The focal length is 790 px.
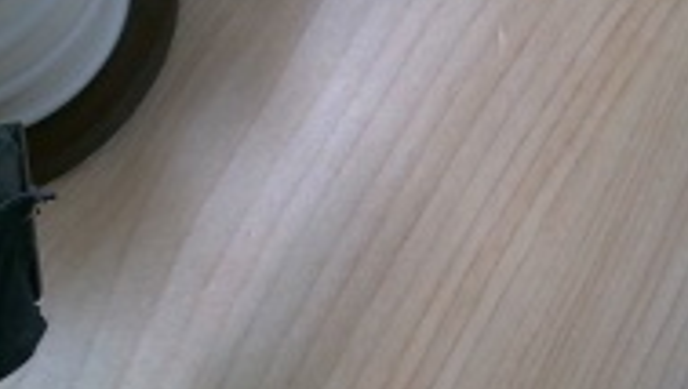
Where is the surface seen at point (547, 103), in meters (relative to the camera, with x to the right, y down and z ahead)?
(0.048, -0.022, 0.189)

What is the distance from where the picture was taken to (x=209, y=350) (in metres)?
0.16

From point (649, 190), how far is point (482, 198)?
0.128 feet

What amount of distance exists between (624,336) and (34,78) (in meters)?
0.13

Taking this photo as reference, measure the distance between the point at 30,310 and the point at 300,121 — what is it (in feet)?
0.33

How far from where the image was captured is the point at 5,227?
84mm

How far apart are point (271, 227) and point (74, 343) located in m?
0.05

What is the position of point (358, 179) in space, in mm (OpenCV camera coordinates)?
(3, -3, 179)

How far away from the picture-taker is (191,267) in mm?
170

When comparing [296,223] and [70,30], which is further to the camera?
[296,223]

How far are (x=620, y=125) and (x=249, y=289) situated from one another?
95 millimetres

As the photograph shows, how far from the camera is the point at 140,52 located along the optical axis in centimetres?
17.4

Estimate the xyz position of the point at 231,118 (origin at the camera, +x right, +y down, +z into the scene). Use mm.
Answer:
(-26, -18, 181)

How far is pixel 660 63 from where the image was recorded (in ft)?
0.64

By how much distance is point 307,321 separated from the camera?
0.17 meters

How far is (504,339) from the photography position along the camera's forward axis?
0.559ft

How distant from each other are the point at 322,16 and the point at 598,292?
0.09 m

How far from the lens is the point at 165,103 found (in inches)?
7.14

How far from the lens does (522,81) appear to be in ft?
0.62

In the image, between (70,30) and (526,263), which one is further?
(526,263)
